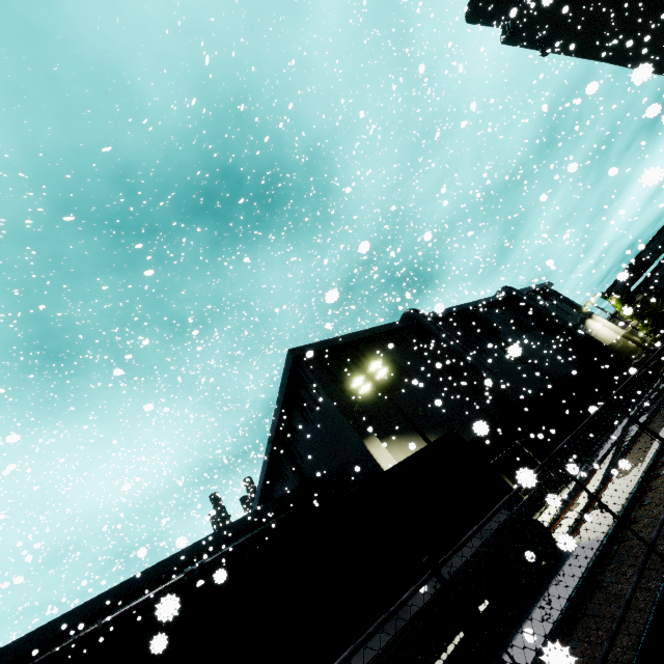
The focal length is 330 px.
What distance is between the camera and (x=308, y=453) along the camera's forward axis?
2558cm

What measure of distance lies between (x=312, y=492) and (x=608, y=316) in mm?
44192

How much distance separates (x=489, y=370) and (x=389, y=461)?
37.5ft

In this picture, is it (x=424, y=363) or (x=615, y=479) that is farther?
(x=424, y=363)

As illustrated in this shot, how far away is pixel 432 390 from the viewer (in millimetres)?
24250

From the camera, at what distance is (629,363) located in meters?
35.2

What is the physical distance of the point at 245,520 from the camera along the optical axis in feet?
74.9

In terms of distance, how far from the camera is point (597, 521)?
9.13 m

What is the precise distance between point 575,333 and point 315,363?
2866 cm

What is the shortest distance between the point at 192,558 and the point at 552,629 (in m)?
21.7

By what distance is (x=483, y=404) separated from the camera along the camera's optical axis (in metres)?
23.7

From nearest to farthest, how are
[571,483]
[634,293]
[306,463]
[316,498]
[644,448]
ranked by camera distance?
[644,448]
[571,483]
[316,498]
[306,463]
[634,293]

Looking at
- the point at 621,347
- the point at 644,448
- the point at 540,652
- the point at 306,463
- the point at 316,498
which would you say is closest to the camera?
the point at 540,652

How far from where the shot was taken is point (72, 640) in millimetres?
16297

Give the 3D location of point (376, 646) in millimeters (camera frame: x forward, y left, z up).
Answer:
(6109, -811, -5794)

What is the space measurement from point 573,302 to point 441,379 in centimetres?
3180

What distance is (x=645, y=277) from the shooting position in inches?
1576

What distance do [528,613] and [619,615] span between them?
20.8 feet

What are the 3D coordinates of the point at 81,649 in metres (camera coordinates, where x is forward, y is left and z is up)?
(16.17, 12.20, -15.49)

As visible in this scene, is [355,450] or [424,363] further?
[424,363]

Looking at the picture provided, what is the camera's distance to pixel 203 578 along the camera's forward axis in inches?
766

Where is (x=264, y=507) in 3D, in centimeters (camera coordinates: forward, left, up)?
(2377, 486, -1259)
